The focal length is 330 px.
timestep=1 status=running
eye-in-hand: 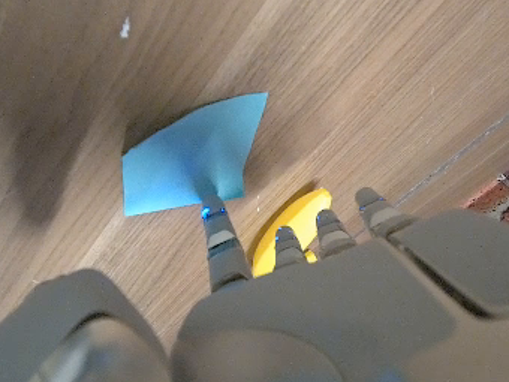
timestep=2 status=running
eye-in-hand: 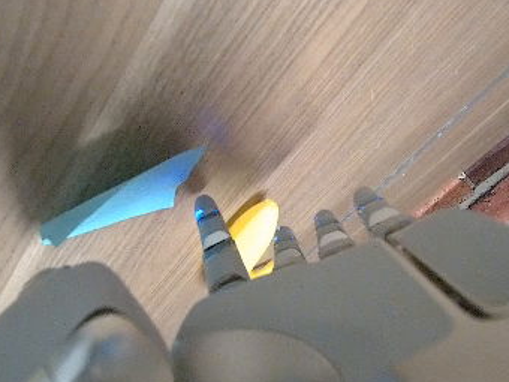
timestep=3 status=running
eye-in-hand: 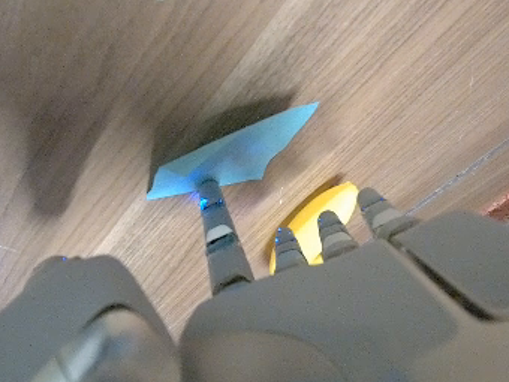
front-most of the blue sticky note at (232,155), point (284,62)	point (284,62)
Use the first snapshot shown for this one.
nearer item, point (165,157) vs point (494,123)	point (165,157)
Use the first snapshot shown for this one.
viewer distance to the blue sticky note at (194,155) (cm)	18.4
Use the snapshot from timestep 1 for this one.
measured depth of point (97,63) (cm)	12.2
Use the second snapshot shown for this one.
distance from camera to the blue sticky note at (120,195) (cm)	18.2
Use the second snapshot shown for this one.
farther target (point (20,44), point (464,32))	point (464,32)
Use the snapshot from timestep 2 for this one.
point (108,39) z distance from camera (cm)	12.2
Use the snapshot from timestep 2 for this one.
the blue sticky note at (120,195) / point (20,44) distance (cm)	8.8
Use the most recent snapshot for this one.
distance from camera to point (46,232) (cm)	17.8
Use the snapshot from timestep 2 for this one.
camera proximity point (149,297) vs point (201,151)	point (201,151)
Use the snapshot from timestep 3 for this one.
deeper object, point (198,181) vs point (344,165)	point (344,165)
